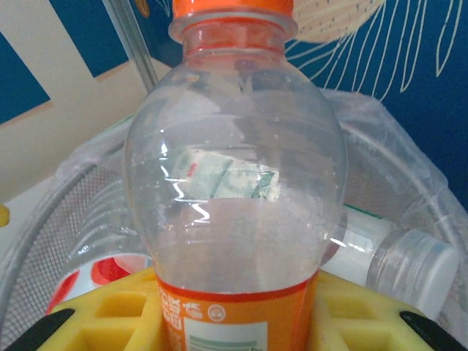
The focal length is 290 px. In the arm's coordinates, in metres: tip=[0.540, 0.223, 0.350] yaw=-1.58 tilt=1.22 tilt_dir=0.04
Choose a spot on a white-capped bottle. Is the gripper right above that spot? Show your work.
White-capped bottle: at (409, 271)
Spot straight below the gripper: (236, 278)
Error right in the image ~ 0.072 m
Error up in the image ~ 0.017 m
Image right, in the arm's axes = (cos(yaw), sin(yaw)) = (cos(-1.58), sin(-1.58)) = (-0.009, -1.000)
Image up, in the arm's axes = (-sin(yaw), cos(yaw)) = (1.000, -0.009)
Move = error right * image right + error up * image up = 0.072 * (-0.009, -1.000) + 0.017 * (1.000, -0.009) = (0.016, -0.072) m
New position = tip + move = (0.540, 0.223) + (0.016, -0.072) = (0.556, 0.151) m
Length of the move = sqrt(0.016**2 + (-0.072)**2) = 0.074 m
Lined up (within 0.02 m)? 0.074 >= 0.02, so no
